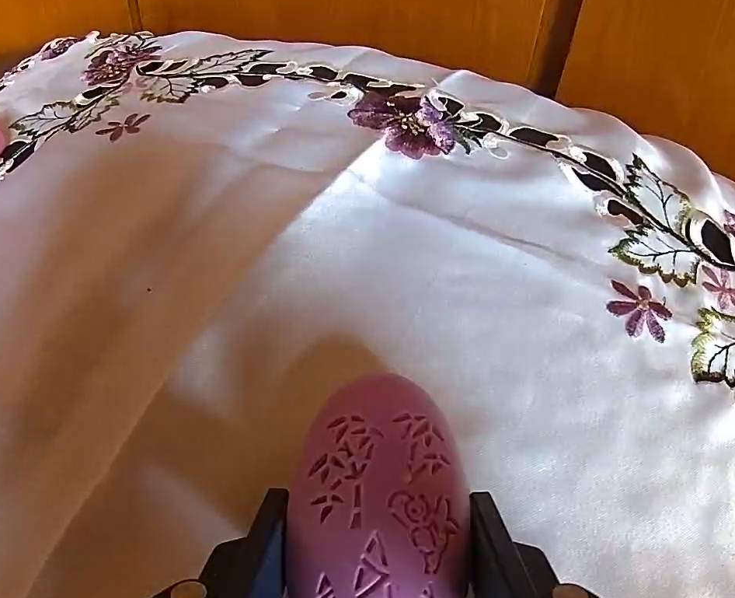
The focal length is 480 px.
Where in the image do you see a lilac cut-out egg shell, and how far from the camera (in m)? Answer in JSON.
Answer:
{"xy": [377, 534], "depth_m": 0.089}

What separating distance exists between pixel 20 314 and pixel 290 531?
0.130 metres

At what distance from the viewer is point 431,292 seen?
15.9 centimetres

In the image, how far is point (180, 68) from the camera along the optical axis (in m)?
0.274

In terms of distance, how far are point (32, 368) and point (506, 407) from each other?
0.153 metres

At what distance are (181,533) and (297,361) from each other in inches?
2.34

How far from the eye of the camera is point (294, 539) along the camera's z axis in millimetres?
93

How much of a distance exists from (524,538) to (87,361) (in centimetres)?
14.1

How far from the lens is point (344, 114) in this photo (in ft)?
0.748

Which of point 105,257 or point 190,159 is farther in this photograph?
point 190,159

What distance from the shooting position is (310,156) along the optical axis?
0.665ft

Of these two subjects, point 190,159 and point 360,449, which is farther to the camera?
point 190,159

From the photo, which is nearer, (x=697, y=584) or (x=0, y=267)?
(x=697, y=584)

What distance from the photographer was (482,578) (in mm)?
86

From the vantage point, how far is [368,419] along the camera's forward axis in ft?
0.349

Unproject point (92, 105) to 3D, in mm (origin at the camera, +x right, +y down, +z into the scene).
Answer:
(-169, -128, 246)

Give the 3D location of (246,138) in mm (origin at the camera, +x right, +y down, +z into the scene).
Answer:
(-56, -77, 212)

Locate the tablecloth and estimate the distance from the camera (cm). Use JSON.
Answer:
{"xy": [467, 270], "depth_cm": 16.7}

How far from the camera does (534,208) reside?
19.2cm
